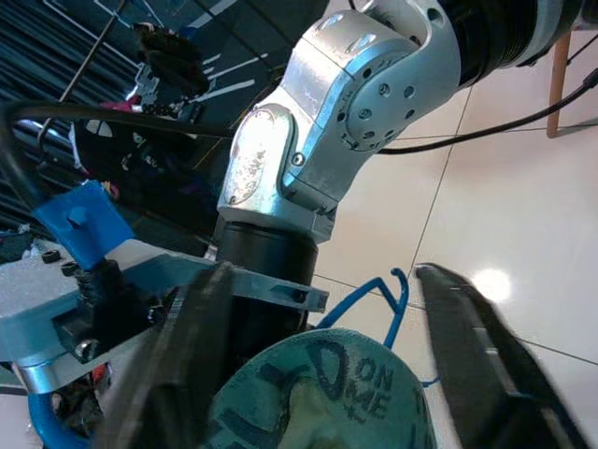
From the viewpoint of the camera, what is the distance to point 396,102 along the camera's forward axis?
7.66 inches

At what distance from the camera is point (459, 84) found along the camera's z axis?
0.702ft

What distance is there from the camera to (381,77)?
18.4 centimetres

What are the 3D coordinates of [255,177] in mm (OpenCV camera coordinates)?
(-24, -23, 192)

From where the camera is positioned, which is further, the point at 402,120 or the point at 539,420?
the point at 402,120

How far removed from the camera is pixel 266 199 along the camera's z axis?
188 millimetres

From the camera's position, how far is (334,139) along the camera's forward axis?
0.191 m

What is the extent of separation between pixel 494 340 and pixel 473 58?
18.0 cm

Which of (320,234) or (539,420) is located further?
(320,234)

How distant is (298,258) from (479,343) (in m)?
0.127

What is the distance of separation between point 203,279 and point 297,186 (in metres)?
0.103

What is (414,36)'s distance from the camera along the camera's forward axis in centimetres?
19.6

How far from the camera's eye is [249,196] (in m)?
0.191

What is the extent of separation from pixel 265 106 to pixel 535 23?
0.155m

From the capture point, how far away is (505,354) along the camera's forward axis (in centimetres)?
7.2

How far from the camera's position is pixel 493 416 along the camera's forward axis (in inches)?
2.76

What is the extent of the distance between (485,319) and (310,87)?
0.145m

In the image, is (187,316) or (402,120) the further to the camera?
(402,120)

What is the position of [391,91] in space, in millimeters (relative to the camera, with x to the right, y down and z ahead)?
(44, -65, 189)

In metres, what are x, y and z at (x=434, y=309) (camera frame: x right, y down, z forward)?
(0.035, 0.023, 0.100)
